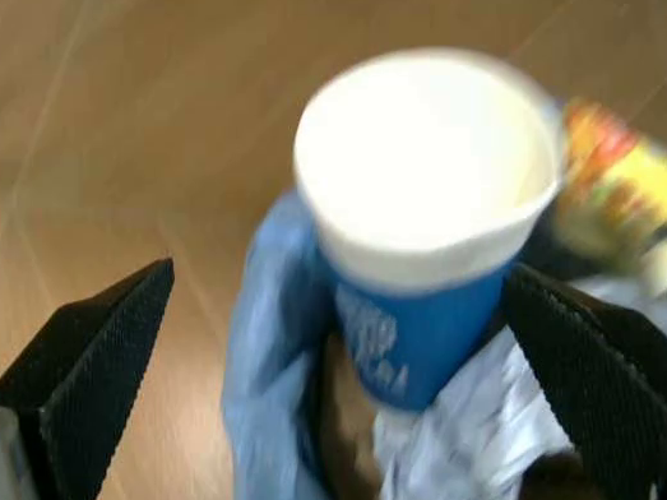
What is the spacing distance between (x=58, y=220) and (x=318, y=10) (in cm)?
39.9

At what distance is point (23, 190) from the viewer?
1.653 ft

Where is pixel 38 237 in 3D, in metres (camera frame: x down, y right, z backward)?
(-0.011, -0.357, -0.480)

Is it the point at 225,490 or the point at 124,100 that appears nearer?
the point at 225,490

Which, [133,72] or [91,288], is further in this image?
[133,72]

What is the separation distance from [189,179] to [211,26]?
19.1 cm

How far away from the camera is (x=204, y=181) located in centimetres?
50.1

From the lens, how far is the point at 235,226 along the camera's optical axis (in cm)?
47.9

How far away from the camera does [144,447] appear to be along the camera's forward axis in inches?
15.62

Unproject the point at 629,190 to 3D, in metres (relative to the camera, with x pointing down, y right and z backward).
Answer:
(-0.016, 0.112, -0.164)

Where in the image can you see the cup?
(421, 218)

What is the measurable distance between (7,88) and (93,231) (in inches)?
9.67

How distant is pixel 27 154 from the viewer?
20.54 inches

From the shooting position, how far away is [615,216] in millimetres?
165

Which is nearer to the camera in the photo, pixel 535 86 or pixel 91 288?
pixel 91 288

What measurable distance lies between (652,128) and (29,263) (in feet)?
2.422

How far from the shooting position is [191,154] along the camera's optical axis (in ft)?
1.686

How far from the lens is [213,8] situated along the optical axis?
596mm
